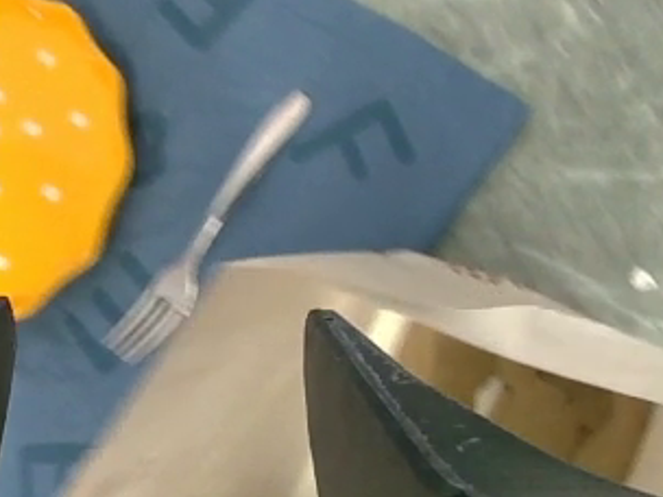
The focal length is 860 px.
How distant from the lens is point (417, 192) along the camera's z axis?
1.377 feet

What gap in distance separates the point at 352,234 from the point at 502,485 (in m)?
0.346

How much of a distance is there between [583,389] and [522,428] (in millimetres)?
32

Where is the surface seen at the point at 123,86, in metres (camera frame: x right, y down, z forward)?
(-0.116, -0.091, 0.465)

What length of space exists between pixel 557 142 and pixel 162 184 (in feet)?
0.652

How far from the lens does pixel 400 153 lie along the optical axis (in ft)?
1.391

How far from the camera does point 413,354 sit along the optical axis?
16.37 inches

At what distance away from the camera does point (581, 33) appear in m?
0.420

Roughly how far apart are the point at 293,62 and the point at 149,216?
112 millimetres

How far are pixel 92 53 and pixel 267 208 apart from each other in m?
0.132

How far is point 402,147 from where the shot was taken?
424 millimetres

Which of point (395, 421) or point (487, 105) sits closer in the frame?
point (395, 421)

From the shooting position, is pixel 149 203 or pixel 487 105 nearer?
pixel 487 105

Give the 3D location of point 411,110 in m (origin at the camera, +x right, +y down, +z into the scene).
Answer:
(0.037, -0.067, 0.425)

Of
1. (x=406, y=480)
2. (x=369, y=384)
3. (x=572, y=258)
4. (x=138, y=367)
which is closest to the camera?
(x=406, y=480)

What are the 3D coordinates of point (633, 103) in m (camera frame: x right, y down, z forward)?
(0.135, -0.066, 0.412)

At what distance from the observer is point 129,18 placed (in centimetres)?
46.9

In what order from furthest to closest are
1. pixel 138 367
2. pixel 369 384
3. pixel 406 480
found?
1. pixel 138 367
2. pixel 369 384
3. pixel 406 480

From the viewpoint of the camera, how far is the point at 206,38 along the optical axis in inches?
18.04

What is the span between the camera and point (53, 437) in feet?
1.491

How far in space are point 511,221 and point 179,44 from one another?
0.198m

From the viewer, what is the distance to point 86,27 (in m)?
0.475
